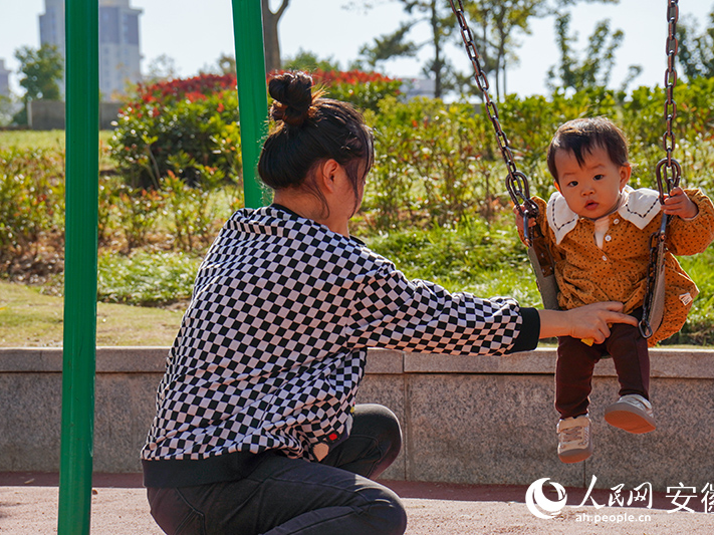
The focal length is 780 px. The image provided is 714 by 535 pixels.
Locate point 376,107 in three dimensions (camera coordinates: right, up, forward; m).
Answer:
(0.30, 2.51, 12.28)

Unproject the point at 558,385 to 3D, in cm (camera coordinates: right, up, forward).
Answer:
(79, -47, 307)

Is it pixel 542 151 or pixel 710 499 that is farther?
pixel 542 151

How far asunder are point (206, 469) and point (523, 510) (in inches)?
83.5

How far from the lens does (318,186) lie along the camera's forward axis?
7.33 ft

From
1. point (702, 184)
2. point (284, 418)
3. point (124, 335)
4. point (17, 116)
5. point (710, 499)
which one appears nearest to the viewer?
point (284, 418)

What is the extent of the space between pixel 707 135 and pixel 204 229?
4.90 m

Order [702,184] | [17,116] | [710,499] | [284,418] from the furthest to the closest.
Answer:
[17,116]
[702,184]
[710,499]
[284,418]

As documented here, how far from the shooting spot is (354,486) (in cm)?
209

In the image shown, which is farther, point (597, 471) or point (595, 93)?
point (595, 93)

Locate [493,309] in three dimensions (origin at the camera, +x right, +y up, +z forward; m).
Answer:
(0.41, -0.13, 2.35)

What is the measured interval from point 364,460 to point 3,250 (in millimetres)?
6984

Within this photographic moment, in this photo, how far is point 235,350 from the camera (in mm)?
2047

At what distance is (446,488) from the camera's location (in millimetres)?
4133

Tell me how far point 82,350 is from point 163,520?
0.84 meters

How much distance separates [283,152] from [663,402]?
104 inches

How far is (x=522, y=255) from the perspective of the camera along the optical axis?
6.39 meters

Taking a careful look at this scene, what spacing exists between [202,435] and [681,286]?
6.38ft

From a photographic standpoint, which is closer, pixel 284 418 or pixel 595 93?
pixel 284 418

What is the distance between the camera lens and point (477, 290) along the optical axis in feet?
18.2

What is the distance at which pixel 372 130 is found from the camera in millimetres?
2467

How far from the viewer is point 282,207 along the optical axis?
2.24 m

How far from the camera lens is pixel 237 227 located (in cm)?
227
